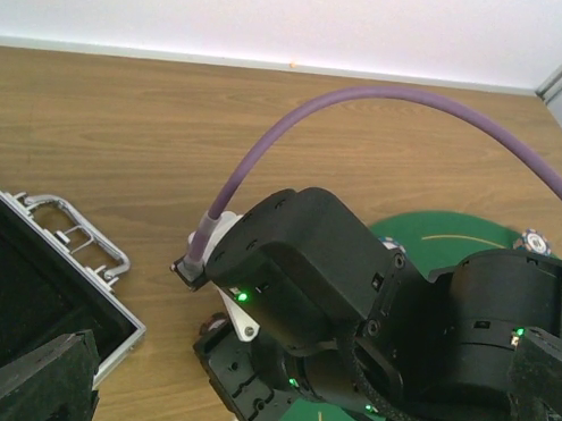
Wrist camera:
Q: Which is nearer to the camera, would you say: the spot at pixel (45, 15) or the spot at pixel (488, 338)?
A: the spot at pixel (488, 338)
Q: Which is nearer to the camera, would you say: the spot at pixel (77, 372) or the spot at pixel (143, 127)?
A: the spot at pixel (77, 372)
Q: Which is nearer to the camera, would you say: the spot at pixel (407, 365) or the spot at pixel (100, 179)?
A: the spot at pixel (407, 365)
Q: So how far away from us is the spot at pixel (485, 302) in this picture?
A: around 0.175 m
